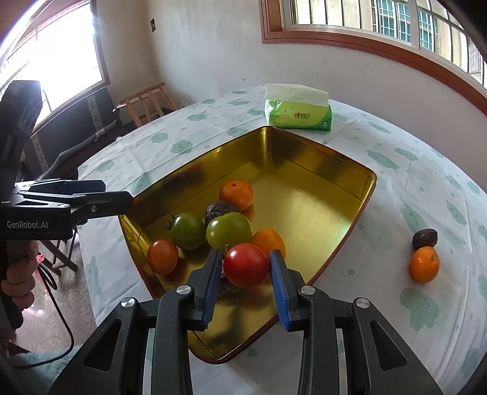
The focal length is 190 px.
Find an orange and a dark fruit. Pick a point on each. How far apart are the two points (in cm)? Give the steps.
Orange: at (237, 192), depth ≈ 19.8 cm
Dark fruit: at (220, 207), depth ≈ 18.2 cm
Difference across the image ≈ 2.2 cm
Depth difference = 19.8 − 18.2 = 1.6 cm
Straight-line distance = √(difference across the image² + depth difference²) = √(2.2² + 1.6²) = 2.7 cm
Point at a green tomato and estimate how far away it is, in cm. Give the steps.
Pixel: (230, 229)
Edge pixels: (207, 238), (250, 223)
Span in pixels = √((250 − 207)² + (238 − 223)²) = 46 px
True span ≈ 3.6 cm
Depth = focal length × true span / span in pixels = 190 × 3.6 / 46 = 14.9 cm
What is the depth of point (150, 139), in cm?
39.9
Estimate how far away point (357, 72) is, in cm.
51.1
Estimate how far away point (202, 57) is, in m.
1.149
